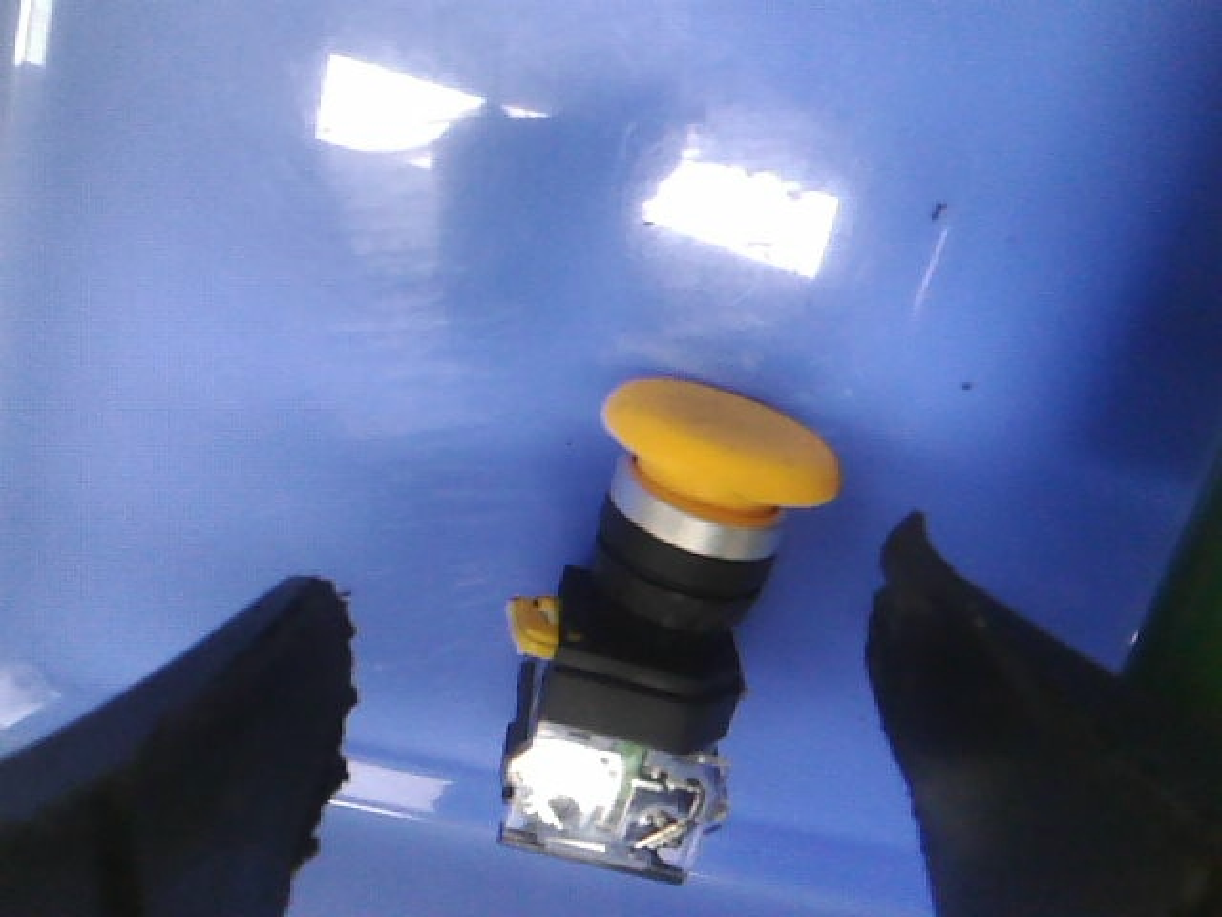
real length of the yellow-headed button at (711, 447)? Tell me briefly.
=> The longest side of the yellow-headed button at (711, 447) is approximately 37 millimeters.
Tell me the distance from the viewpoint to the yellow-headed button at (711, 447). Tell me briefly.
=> In this image, the depth of the yellow-headed button at (711, 447) is roughly 136 millimeters.
